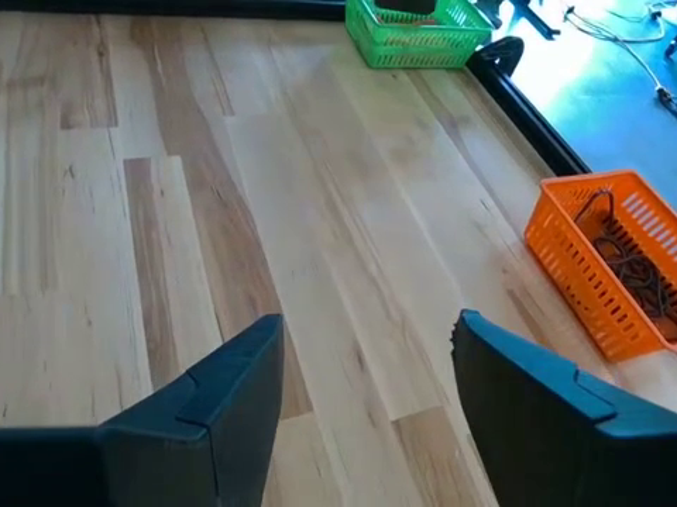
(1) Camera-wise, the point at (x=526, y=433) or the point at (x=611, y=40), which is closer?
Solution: The nearer one is the point at (x=526, y=433).
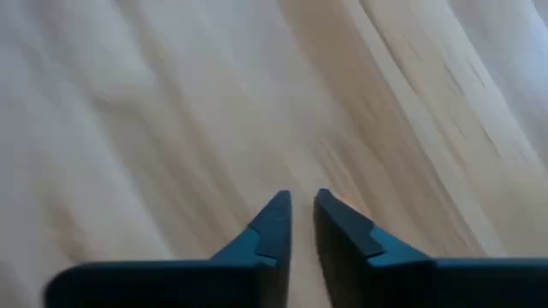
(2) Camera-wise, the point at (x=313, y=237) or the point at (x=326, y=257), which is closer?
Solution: The nearer one is the point at (x=326, y=257).
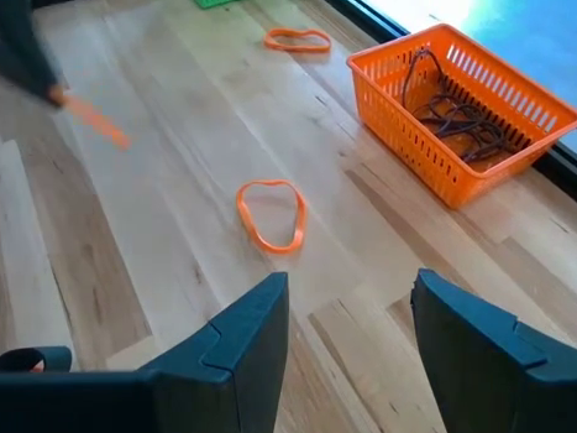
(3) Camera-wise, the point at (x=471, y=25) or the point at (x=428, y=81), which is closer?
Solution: The nearer one is the point at (x=428, y=81).
